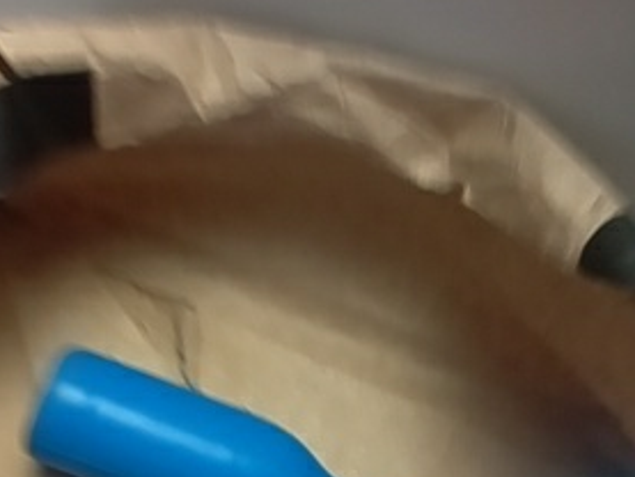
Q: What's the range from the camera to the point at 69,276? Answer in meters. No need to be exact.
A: 0.26 m
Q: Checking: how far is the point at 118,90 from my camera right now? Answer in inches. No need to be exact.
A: 9 in
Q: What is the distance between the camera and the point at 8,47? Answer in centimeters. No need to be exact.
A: 21 cm
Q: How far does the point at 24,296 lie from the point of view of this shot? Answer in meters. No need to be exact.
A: 0.26 m
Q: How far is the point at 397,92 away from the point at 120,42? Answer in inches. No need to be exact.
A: 3 in
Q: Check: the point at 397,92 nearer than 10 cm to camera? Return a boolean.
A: false
